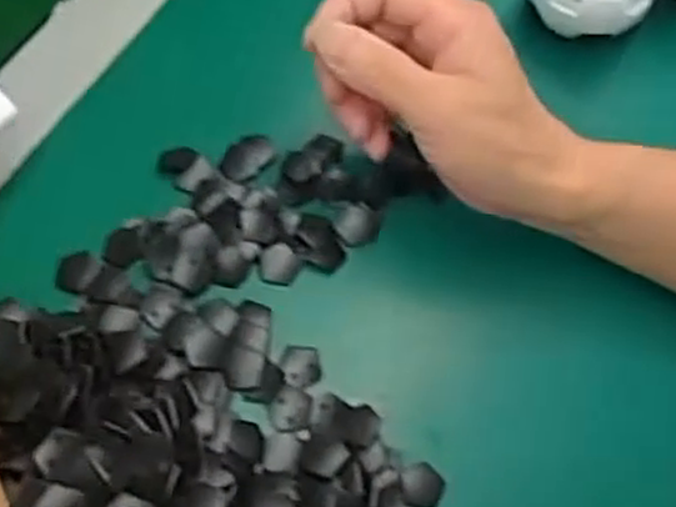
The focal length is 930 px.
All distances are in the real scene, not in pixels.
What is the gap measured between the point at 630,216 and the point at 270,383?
6.52 inches

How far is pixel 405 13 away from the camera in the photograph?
372mm

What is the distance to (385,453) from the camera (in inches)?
14.96

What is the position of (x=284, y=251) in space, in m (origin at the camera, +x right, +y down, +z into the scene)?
(-0.024, -0.001, 0.414)

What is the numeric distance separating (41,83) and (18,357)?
15.7cm

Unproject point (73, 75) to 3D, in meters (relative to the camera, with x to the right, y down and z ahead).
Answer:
(-0.135, -0.091, 0.470)

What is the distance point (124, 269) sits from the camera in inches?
16.04

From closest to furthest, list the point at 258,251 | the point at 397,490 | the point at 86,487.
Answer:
the point at 86,487 < the point at 397,490 < the point at 258,251

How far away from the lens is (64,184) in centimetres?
43.7

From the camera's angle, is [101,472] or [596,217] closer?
[101,472]

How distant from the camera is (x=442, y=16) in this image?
0.366 meters

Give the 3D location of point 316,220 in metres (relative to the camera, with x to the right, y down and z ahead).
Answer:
(-0.010, -0.015, 0.427)

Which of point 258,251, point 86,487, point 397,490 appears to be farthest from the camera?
point 258,251

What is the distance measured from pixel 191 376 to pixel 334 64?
0.462 ft

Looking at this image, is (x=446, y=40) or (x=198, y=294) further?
(x=198, y=294)

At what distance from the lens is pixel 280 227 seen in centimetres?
41.8

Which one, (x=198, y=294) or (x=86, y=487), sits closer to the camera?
(x=86, y=487)

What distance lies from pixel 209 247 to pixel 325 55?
101 mm

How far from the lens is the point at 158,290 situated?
400mm

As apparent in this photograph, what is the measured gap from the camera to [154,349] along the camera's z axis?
38.9 centimetres

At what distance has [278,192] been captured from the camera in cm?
43.0

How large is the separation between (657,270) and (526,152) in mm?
86

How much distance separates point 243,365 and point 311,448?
0.155 feet
